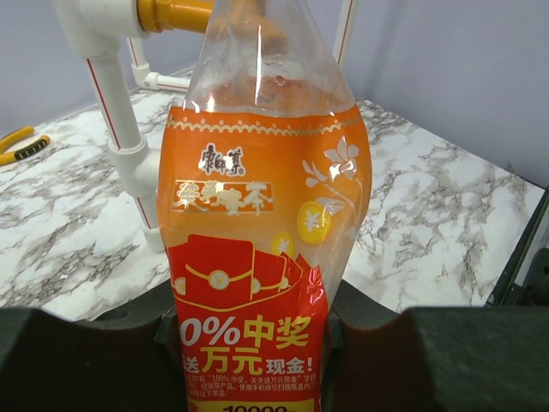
Distance, the wide orange bottle at (267, 241) to pixel (256, 285)?
0.010m.
Find the distance between pixel (403, 143) and the camera.
A) 1.078m
B) 1.824m
C) 0.638m
D) 3.084m
C)
Based on this photo, what's the distance between pixel (405, 299) and pixel (109, 165)?
A) 0.704m
B) 0.483m
B)
Tell me which of the wide orange bottle at (267, 241) and pixel (476, 124) sits nearer to the lens.
A) pixel (476, 124)
B) the wide orange bottle at (267, 241)
B)
does pixel (405, 299) sit closer to the lens than pixel (256, 285) does
A) Yes
B) No
B)
What distance is pixel (361, 239) from the camera at?
A) 0.480m
B) 0.227m
A)
How far does the camera sit from pixel (109, 165)?
A) 0.537m
B) 0.128m
C) 0.263m
A)
In this picture, how far from the camera is pixel (532, 227)?
A) 0.735m
B) 0.524m
B)
